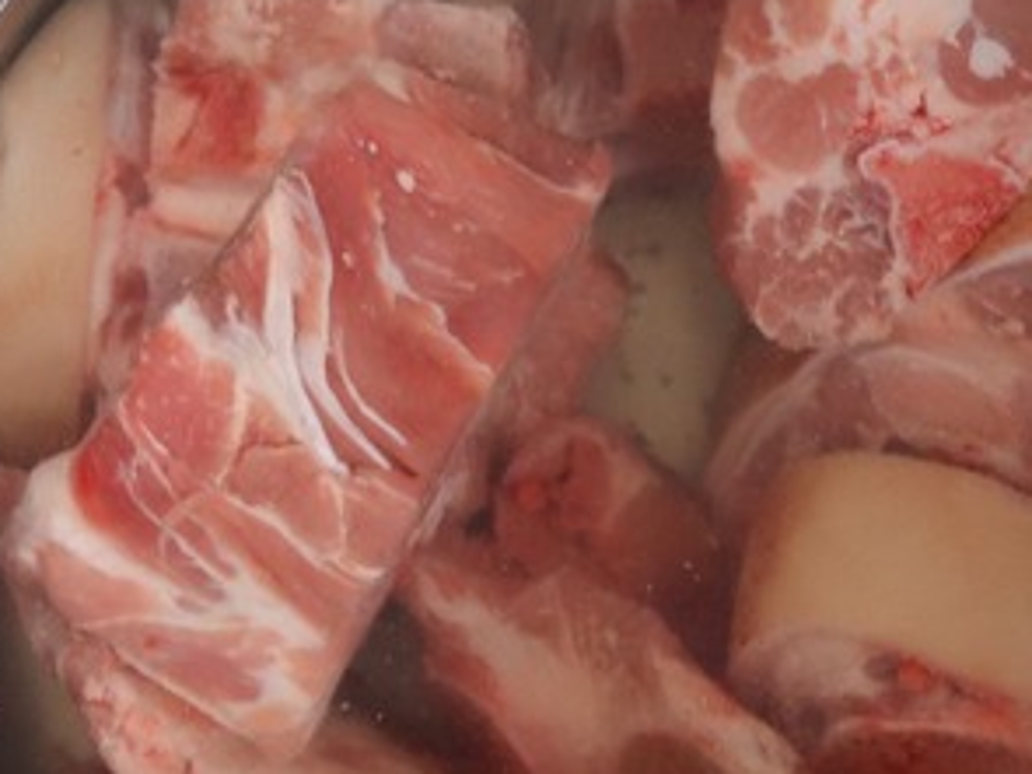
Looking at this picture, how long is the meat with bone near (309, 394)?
I'd say 9.7cm.
